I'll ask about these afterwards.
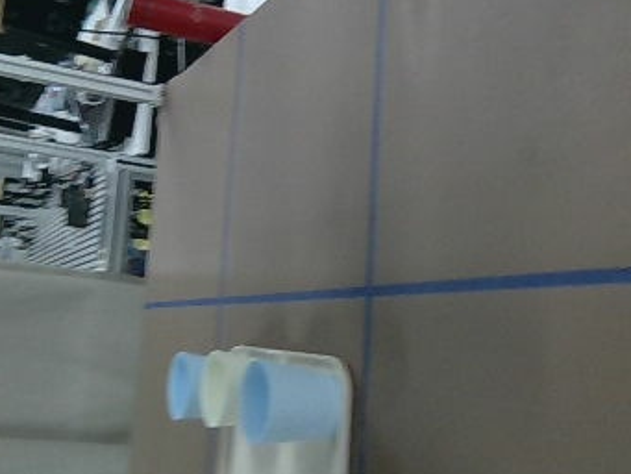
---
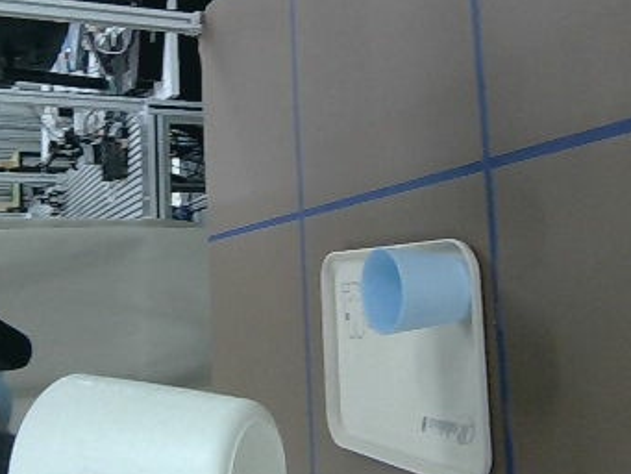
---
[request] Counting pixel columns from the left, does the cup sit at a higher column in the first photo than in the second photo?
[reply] No
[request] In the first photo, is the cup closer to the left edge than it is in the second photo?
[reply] Yes
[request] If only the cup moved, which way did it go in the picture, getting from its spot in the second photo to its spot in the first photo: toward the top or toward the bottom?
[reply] Toward the bottom
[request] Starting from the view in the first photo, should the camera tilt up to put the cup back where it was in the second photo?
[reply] No
